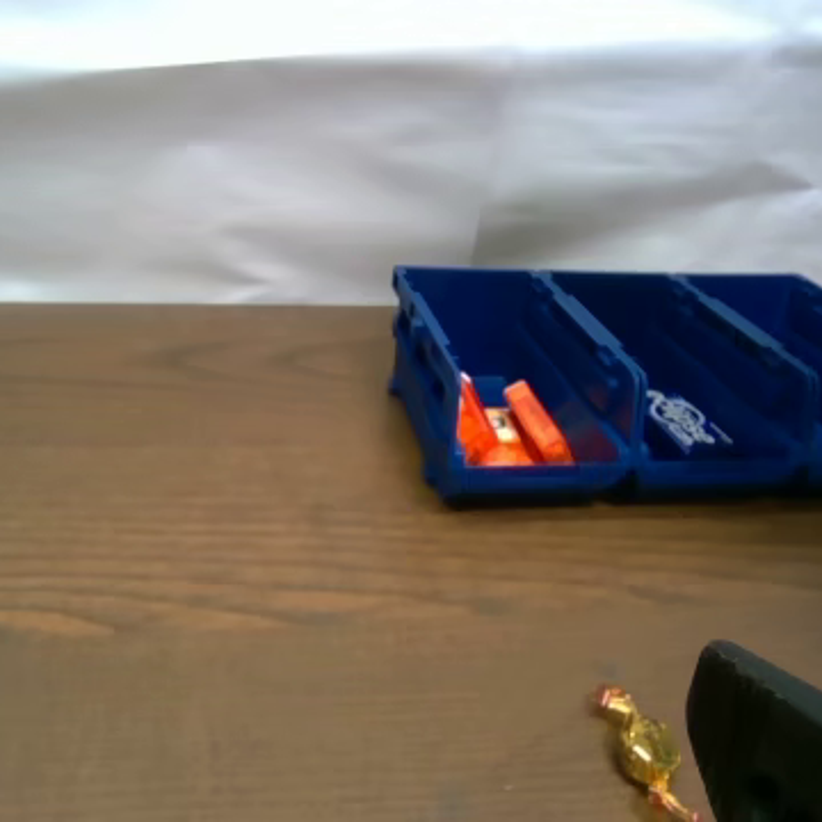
end effector approach distance the small blue packet at 681,418 ... 0.339 metres.
the small blue packet at 681,418 left-right relation to gripper ... Right.
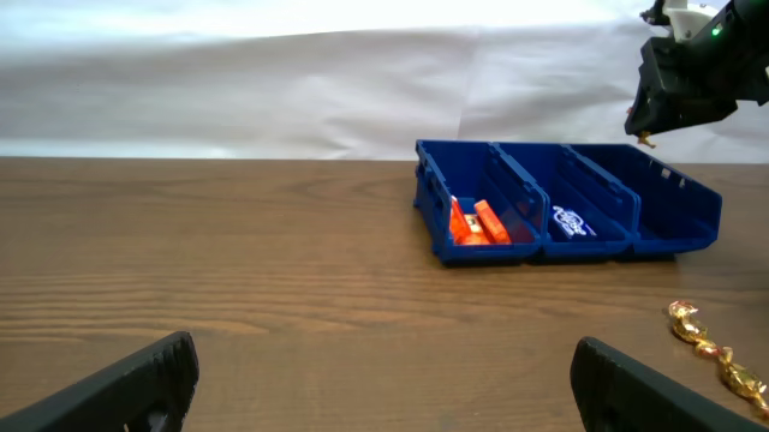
end effector approach distance the gold candies at 715,348 ... 0.184 metres.
the gold candies at 715,348 left-right relation to gripper ... Right.
